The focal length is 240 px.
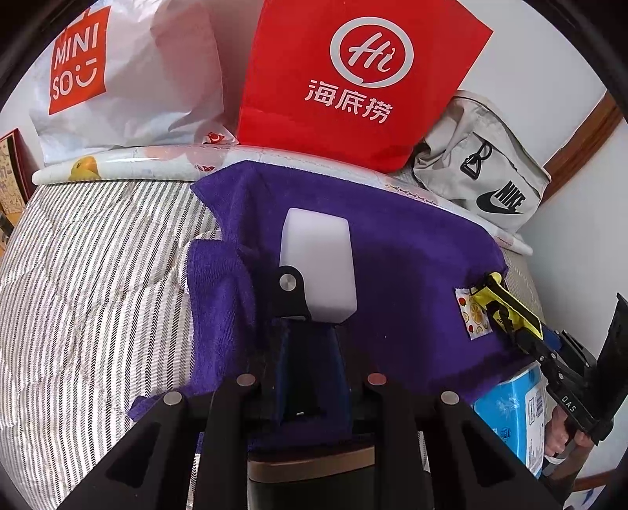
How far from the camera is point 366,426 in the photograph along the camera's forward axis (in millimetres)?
66

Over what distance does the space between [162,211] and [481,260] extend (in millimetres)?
378

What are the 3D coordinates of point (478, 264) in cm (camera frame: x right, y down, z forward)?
(22.9, -1.2, 27.0)

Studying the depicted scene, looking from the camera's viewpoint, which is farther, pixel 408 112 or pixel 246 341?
pixel 408 112

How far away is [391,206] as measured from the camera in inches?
9.37

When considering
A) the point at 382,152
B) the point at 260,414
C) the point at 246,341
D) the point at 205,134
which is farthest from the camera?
the point at 382,152

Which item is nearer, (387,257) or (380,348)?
(380,348)

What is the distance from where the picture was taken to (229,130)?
0.245m

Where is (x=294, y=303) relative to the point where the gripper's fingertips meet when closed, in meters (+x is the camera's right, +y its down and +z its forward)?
(-0.009, -0.017, 0.011)

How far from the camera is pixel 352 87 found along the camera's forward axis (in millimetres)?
192

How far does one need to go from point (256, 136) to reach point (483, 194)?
337mm

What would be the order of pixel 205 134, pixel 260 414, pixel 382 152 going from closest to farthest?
pixel 260 414, pixel 205 134, pixel 382 152

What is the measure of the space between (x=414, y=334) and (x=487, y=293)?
0.359 feet

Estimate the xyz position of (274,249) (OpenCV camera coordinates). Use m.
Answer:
(-0.028, -0.019, 0.189)

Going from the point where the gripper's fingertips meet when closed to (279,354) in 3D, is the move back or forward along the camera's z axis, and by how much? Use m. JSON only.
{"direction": "back", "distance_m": 0.035}

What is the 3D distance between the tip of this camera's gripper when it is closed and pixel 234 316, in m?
0.043

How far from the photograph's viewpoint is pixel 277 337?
108mm

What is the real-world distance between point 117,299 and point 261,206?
13.6cm

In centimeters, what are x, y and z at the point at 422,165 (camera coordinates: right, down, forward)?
(17.4, -16.5, 31.5)

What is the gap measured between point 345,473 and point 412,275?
0.642 ft

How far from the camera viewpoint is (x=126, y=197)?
0.177 meters

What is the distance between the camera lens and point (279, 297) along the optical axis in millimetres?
139

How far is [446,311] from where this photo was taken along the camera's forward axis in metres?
0.222

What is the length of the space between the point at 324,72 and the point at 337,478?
308 mm

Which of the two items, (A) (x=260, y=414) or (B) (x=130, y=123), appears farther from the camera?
(B) (x=130, y=123)

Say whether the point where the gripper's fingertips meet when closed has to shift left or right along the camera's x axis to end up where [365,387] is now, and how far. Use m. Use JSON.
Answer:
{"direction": "right", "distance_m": 0.020}

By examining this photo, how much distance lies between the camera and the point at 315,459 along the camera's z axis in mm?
82
